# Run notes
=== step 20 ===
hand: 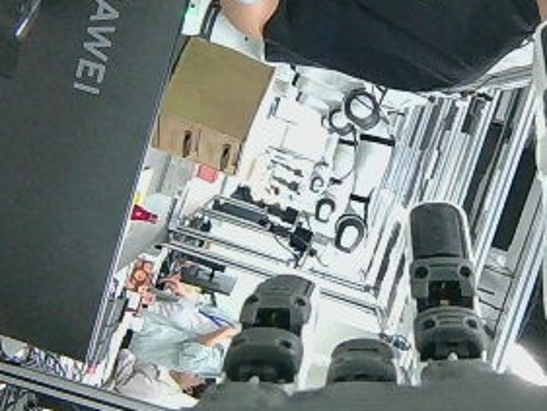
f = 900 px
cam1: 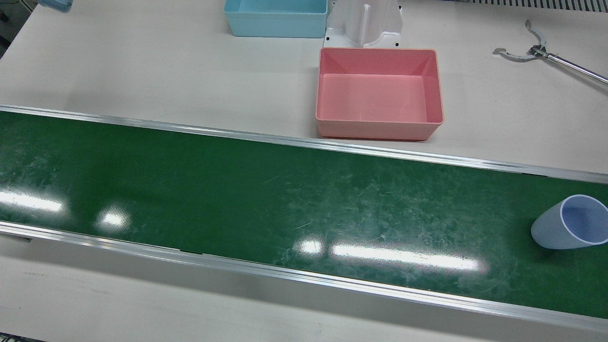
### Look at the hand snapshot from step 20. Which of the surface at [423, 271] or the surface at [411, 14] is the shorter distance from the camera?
The surface at [423, 271] is nearer.

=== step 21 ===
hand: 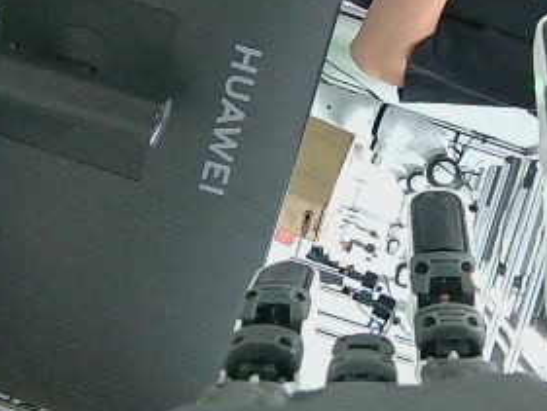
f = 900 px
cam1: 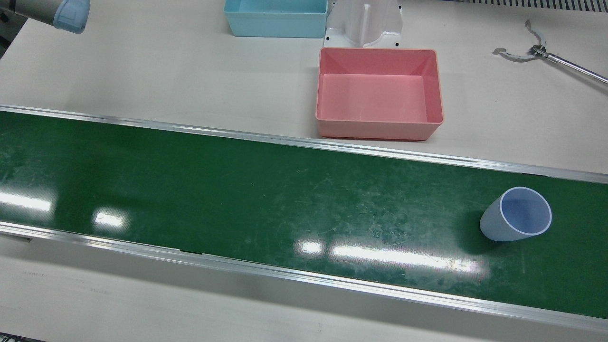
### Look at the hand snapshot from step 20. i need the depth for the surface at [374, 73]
It's about 124.8 centimeters away.

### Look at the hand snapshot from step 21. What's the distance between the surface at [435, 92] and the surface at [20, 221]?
Around 66.5 centimeters.

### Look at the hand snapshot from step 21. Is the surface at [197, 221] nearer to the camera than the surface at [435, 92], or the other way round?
It looks like the surface at [197, 221] is nearer.

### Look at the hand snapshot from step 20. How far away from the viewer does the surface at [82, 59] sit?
Close to 63.9 centimeters.

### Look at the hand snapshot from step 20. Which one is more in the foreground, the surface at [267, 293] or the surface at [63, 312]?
Going with the surface at [267, 293].

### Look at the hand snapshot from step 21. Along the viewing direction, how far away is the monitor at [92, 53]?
The monitor at [92, 53] sits about 62.8 centimeters away.

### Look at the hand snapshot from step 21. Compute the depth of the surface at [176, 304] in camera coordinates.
Roughly 66.7 centimeters.

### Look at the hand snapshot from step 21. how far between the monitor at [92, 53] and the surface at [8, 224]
About 14.3 centimeters.

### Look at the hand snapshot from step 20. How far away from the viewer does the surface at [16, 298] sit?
It's about 71.7 centimeters away.

